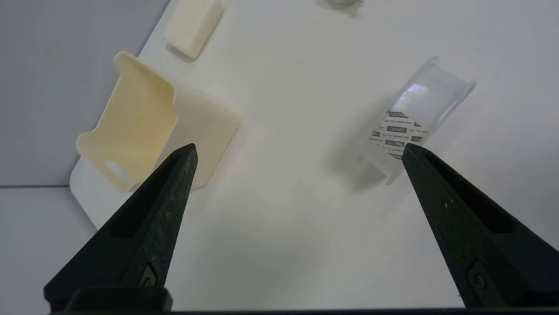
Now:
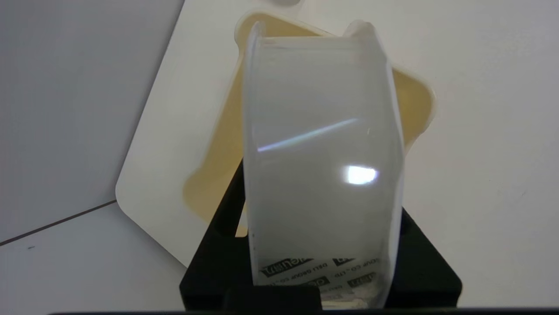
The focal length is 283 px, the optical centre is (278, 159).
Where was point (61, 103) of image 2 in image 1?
[40, 100]
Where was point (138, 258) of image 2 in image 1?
[68, 224]
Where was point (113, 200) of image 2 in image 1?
[65, 185]
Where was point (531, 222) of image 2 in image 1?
[308, 204]
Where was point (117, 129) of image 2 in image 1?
[79, 129]
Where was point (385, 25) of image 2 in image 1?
[238, 76]
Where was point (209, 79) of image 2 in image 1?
hidden
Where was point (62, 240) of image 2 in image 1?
[15, 198]
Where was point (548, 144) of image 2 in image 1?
[315, 152]
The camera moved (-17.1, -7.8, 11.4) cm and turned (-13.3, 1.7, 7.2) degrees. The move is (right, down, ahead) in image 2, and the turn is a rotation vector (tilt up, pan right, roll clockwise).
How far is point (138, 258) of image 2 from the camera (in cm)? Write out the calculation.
Same point in image 1: (68, 224)
Lens distortion: small
With the camera's turn undone = (68, 224) rotated by (13.3, -1.7, -7.2) degrees = (68, 184)
Shift in y = 184 - 258 = -74 px
Pixels from centre = 184 - 159 = 25 px
Depth = (focal length * move down - pixels from centre * move ahead) / shift = (283 * (-7.8) - 25 * 11.4) / (-74) = (-2207.4 - 285) / (-74) = -2492.4 / (-74) = 33.7 cm
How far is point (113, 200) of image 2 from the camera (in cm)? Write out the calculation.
Same point in image 1: (65, 185)
Lens distortion: small
With the camera's turn undone = (65, 185) rotated by (13.3, -1.7, -7.2) degrees = (54, 147)
Shift in x = 54 - 113 = -59 px
Pixels from centre = 54 - 278 = -224 px
Depth = (focal length * move right - pixels from centre * move ahead) / shift = (283 * (-17.1) - (-224) * 11.4) / (-59) = (-4839.3 - (-2553.6)) / (-59) = -2285.7 / (-59) = 38.7 cm
